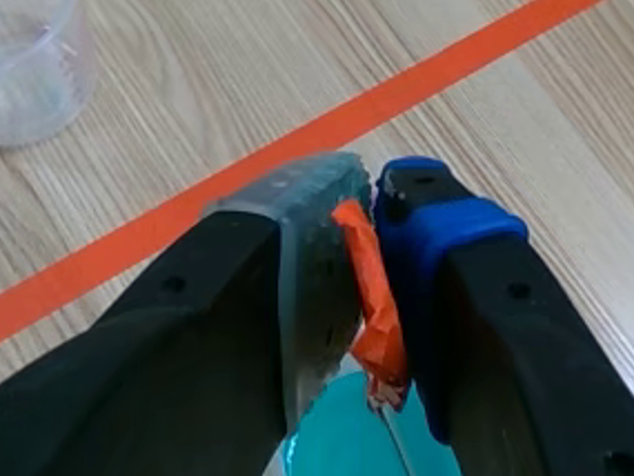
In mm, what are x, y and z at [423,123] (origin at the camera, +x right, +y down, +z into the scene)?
(56, -60, 452)

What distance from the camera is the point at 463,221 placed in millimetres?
104

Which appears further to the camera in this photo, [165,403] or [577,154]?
[577,154]

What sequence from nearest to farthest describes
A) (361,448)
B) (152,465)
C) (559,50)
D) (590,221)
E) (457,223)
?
(152,465) < (457,223) < (361,448) < (590,221) < (559,50)

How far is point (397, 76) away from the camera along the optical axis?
1.509ft

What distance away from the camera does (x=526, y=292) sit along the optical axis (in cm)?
9.0

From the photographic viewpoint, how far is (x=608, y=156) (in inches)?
17.58

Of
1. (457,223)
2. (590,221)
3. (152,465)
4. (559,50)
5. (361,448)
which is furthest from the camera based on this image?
(559,50)

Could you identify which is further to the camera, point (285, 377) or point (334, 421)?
point (334, 421)

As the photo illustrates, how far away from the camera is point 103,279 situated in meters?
0.427

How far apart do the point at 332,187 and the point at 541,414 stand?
0.176ft

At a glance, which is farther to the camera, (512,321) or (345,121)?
(345,121)

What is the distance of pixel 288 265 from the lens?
0.107 m

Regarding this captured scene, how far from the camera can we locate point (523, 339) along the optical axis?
0.081m

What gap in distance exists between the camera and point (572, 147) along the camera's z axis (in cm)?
44.8

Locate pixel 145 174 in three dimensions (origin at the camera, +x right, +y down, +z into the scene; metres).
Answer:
(-0.082, -0.032, 0.443)

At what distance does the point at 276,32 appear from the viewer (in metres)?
0.468

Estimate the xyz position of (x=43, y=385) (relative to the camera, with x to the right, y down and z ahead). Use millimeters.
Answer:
(-22, 12, 77)

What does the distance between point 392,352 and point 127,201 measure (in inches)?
13.68

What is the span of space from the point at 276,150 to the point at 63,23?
0.401 feet

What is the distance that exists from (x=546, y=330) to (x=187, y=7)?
0.421 metres

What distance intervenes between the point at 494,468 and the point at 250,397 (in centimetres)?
3.0
